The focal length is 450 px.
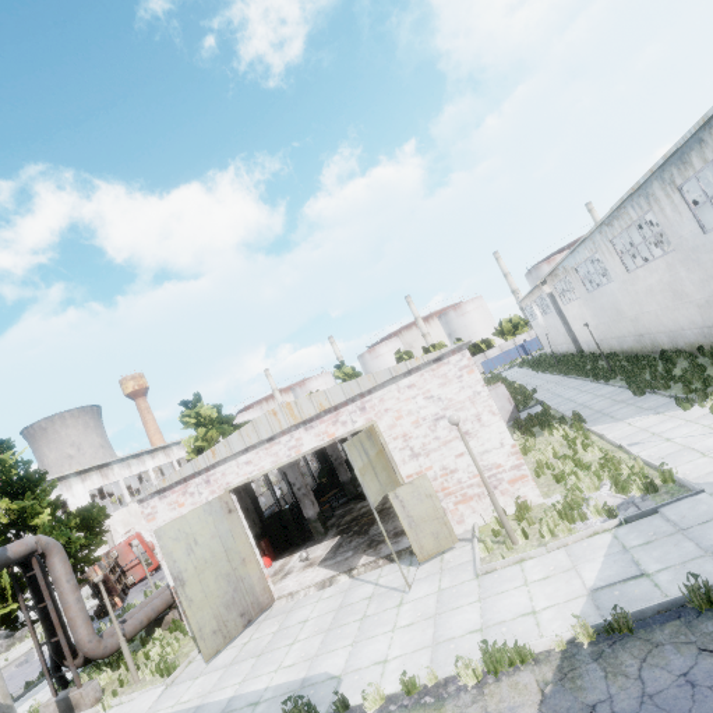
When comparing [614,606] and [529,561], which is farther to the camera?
[529,561]

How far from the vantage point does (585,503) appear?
10549mm

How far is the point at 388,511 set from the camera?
19.0 m

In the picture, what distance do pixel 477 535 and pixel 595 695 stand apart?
21.7 ft

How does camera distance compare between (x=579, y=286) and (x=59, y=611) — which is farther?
(x=579, y=286)

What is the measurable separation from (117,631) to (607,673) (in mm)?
13683

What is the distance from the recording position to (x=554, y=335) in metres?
49.8

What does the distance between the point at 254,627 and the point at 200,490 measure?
15.1ft

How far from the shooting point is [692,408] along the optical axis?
14.4m

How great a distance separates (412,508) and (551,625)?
510 centimetres

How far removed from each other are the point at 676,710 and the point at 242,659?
398 inches

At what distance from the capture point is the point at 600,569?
8363 mm

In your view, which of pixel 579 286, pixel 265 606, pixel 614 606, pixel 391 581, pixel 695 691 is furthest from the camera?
pixel 579 286

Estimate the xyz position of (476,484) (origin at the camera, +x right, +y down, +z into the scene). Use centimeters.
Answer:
(350, 378, 1317)

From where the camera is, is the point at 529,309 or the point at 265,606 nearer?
the point at 265,606

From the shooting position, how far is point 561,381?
3263 centimetres

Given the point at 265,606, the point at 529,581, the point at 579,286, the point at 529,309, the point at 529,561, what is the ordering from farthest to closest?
the point at 529,309 → the point at 579,286 → the point at 265,606 → the point at 529,561 → the point at 529,581

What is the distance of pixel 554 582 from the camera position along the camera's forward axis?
28.5ft

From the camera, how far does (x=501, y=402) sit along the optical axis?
26.0 meters

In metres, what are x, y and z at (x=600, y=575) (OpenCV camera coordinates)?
(4.43, 4.00, 8.21)

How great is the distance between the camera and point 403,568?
12665 mm

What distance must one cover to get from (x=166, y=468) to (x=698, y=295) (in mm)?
76082

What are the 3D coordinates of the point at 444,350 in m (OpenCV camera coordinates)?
(2.56, -0.15, 13.14)
